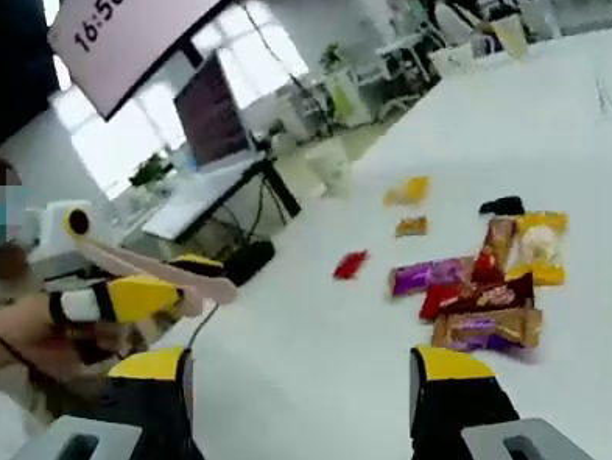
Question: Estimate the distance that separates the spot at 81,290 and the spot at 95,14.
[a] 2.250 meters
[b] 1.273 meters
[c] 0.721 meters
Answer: c

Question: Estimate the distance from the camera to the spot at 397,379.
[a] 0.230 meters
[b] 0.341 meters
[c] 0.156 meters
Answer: a

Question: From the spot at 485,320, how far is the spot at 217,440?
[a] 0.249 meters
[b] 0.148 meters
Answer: a

